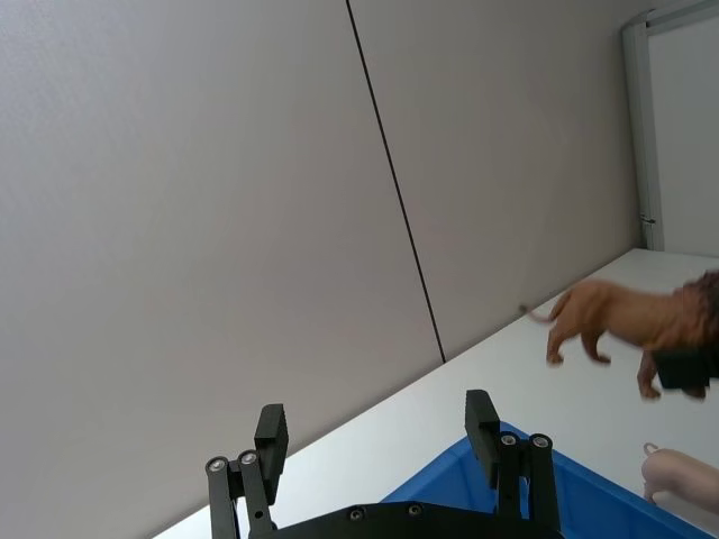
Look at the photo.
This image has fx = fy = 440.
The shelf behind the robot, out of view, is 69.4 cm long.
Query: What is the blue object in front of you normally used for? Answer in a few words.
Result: Holding or storing things
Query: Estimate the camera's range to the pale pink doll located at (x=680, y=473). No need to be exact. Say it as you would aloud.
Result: three hundred eight millimetres
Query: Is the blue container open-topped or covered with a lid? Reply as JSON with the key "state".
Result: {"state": "open-topped"}
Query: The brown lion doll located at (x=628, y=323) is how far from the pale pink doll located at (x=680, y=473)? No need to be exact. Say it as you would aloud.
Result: one hundred seventy-six millimetres
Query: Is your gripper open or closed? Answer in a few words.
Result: It is open
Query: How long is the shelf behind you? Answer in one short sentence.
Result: The shelf behind me is 69.4 cm long.
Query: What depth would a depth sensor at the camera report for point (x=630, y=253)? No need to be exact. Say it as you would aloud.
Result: seven hundred forty-two millimetres
